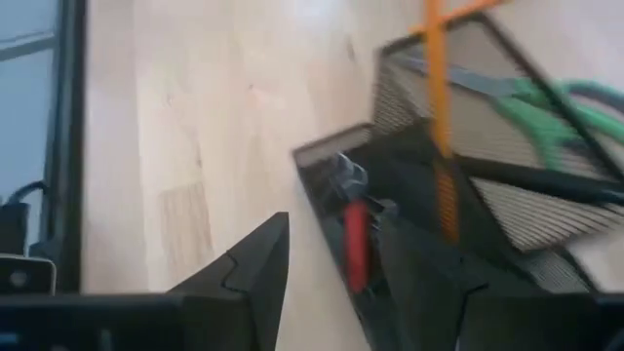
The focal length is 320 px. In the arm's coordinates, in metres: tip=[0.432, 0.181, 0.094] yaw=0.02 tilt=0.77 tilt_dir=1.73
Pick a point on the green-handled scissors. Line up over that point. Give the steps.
Green-handled scissors: pixel (521, 103)
Where the gripper would land: (347, 258)
Offset right in the image ≈ 0.128 m
Offset up in the image ≈ 0.109 m
Image right, in the arm's axes = (cos(yaw), sin(yaw)) = (cos(0.02), sin(0.02)) = (1.000, 0.020)
Image up, in the arm's axes = (-sin(yaw), cos(yaw)) = (-0.020, 1.000)
Move = offset right * image right + offset up * image up = 0.128 * (1.000, 0.020) + 0.109 * (-0.020, 1.000) = (0.126, 0.112) m
Goal = tip + move = (0.432, 0.181) + (0.126, 0.112) = (0.558, 0.293) m
Distance to move = sqrt(0.126^2 + 0.112^2) = 0.169 m
Lined up already (within 0.02 m)? 0.169 >= 0.02, so no
